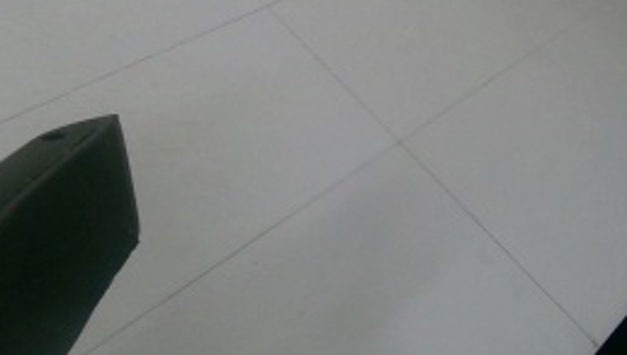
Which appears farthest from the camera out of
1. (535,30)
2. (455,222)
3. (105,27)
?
(535,30)

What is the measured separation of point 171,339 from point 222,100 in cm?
9.6

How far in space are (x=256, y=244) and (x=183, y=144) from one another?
5.0 cm

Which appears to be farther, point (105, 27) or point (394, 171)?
point (105, 27)

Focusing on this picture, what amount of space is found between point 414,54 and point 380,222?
90 millimetres

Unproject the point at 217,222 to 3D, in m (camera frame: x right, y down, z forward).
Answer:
(-0.034, 0.016, 0.193)

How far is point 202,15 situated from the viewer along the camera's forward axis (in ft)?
0.80

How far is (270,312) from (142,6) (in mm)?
150

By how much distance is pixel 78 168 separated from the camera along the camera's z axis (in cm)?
7.6

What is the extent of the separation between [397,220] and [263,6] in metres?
0.12

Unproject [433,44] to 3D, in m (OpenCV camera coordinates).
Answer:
(0.058, -0.063, 0.249)

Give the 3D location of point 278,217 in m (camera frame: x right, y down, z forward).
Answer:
(-0.012, 0.015, 0.196)

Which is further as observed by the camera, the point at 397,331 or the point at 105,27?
the point at 105,27

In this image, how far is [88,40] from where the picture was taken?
0.23 metres

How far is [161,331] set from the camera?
0.566 feet

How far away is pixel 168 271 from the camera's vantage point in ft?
0.60

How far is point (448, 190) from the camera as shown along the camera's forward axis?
20.9 cm

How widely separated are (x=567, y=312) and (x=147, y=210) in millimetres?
158

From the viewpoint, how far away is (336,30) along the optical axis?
247mm

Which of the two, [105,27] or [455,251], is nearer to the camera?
[455,251]

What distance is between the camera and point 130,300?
17.7 centimetres

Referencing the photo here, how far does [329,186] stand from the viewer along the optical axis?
20.5 centimetres

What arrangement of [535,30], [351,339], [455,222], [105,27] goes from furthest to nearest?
[535,30] → [105,27] → [455,222] → [351,339]
